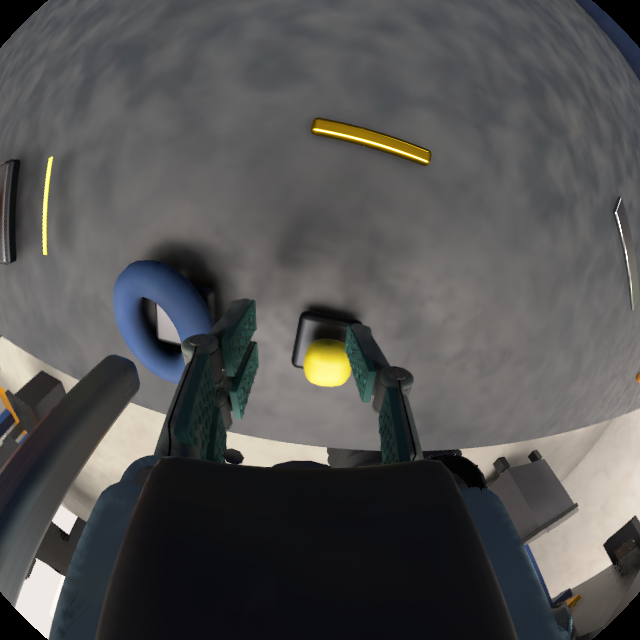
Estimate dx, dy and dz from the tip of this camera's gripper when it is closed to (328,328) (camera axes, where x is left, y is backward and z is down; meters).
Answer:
(-0.016, -0.055, -0.010)

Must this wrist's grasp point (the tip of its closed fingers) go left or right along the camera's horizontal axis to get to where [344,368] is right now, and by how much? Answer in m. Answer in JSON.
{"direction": "right", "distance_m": 0.026}

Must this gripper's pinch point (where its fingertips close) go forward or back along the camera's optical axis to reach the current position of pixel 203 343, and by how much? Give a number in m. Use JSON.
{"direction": "back", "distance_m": 0.045}

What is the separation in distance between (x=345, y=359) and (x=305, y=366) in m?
0.028

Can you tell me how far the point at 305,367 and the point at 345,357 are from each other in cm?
2.8

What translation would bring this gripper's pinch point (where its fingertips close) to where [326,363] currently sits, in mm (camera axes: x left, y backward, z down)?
(-14, -28, 11)

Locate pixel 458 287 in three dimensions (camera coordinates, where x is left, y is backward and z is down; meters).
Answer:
(-0.120, -0.195, -0.028)

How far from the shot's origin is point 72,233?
159 mm

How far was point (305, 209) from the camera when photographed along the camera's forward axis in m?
0.170

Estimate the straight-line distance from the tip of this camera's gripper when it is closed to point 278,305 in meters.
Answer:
0.075

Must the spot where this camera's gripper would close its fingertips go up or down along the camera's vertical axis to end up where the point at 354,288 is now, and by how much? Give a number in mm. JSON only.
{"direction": "up", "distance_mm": 41}

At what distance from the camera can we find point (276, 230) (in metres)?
0.175

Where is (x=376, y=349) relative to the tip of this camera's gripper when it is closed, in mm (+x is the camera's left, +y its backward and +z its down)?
(-37, 12, -2)

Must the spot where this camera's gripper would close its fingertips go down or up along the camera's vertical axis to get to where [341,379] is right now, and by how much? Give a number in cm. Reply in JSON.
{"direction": "down", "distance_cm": 2.3}

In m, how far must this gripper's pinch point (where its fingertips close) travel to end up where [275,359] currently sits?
0.092

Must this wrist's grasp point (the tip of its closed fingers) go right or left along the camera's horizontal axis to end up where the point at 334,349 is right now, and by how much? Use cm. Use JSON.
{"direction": "right", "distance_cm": 1.9}

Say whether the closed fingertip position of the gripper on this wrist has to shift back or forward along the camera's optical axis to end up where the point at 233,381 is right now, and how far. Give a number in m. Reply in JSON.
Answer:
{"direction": "back", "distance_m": 0.021}

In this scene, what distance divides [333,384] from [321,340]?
0.031 meters

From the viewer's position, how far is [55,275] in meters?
0.173

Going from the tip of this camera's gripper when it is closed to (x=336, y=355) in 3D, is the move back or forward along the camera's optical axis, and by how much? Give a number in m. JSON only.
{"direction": "forward", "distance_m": 0.029}
